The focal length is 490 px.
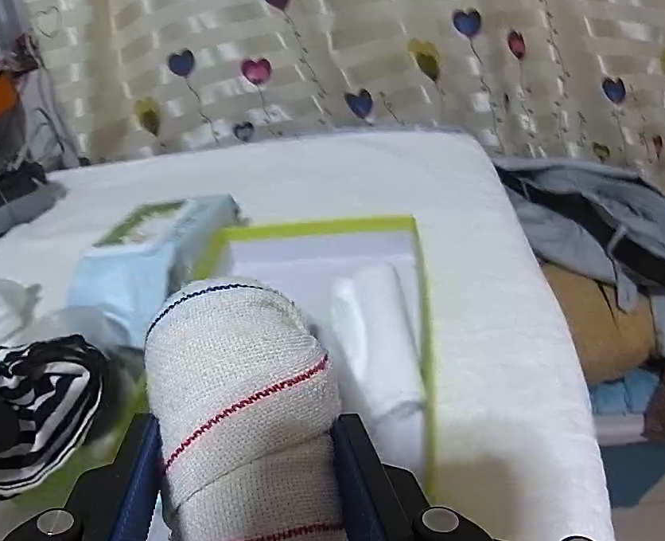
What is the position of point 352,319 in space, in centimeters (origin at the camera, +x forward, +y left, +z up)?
(28.0, -1.2, -2.8)

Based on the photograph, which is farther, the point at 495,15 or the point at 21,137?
the point at 21,137

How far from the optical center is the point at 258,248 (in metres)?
0.385

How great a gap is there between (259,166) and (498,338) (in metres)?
0.376

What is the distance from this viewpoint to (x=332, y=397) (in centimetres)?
11.7

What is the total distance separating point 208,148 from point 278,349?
29.90 inches

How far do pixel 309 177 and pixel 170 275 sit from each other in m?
0.259

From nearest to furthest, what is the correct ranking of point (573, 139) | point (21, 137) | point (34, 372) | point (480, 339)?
point (34, 372) → point (480, 339) → point (573, 139) → point (21, 137)

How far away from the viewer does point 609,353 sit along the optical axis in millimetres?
558

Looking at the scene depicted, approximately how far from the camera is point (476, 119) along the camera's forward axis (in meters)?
0.769

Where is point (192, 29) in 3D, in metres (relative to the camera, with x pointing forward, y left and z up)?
(0.708, 0.212, 0.398)

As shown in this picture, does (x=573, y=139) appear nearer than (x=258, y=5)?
No

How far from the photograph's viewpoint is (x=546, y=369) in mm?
265

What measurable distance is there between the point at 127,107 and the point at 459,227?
2.060ft

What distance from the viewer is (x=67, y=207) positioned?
0.584 metres

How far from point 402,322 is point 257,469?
182mm

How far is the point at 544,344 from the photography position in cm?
28.1

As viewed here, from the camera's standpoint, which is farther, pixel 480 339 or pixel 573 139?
pixel 573 139

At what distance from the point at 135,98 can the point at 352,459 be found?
812 mm

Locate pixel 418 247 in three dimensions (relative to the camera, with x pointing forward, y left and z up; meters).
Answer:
(0.339, -0.060, 0.016)

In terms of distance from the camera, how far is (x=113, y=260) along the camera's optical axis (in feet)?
1.002

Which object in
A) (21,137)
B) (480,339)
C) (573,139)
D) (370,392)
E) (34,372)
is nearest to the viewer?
(34,372)

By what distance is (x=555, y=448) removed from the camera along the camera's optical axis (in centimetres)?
22.1
